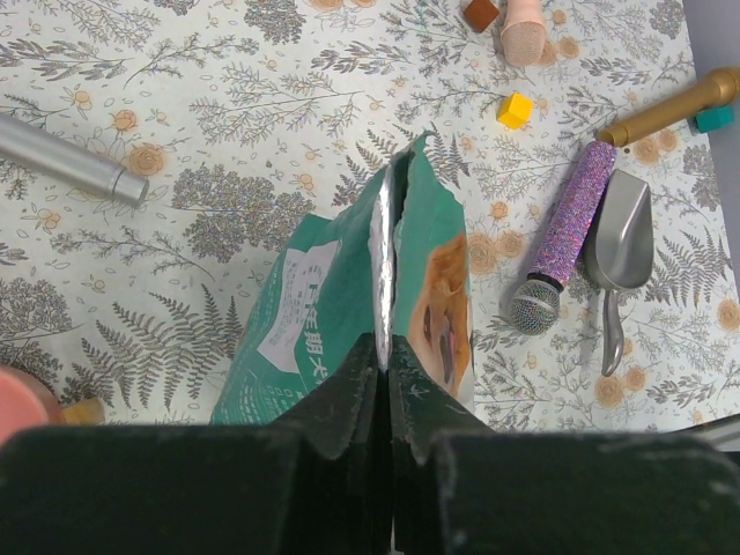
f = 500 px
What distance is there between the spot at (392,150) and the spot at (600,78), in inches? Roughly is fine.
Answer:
12 inches
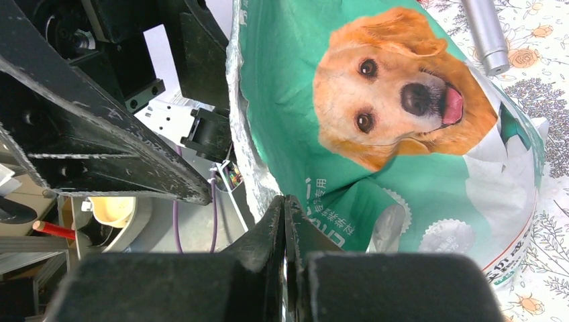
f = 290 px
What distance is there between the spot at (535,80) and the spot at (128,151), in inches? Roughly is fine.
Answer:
18 inches
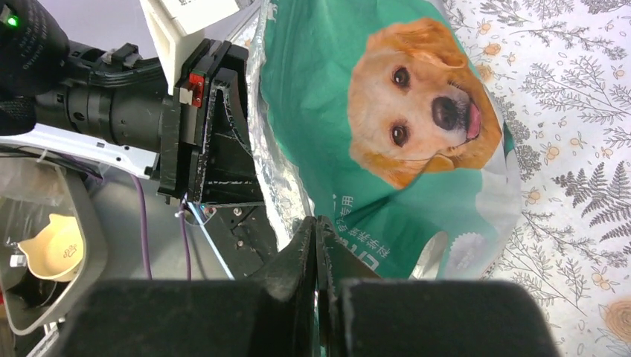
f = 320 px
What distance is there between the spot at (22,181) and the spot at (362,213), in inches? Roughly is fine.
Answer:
31 inches
